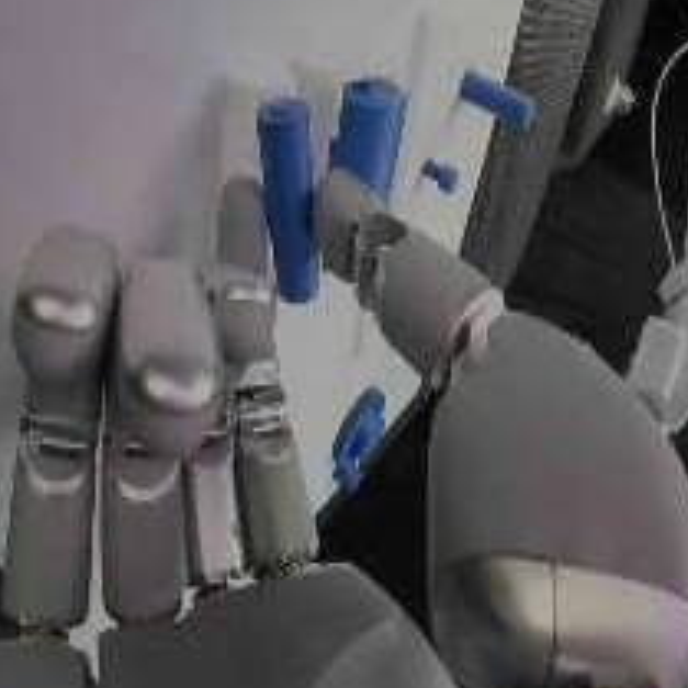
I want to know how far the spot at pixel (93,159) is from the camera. Roughly 0.097 meters
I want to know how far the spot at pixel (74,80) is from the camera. Roughly 0.083 meters
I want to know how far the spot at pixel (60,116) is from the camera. Roughly 0.085 meters
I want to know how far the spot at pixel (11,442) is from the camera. Roughly 0.111 meters
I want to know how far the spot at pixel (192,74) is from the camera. Roughly 0.108 meters
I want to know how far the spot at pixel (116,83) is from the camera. Roughly 0.093 meters
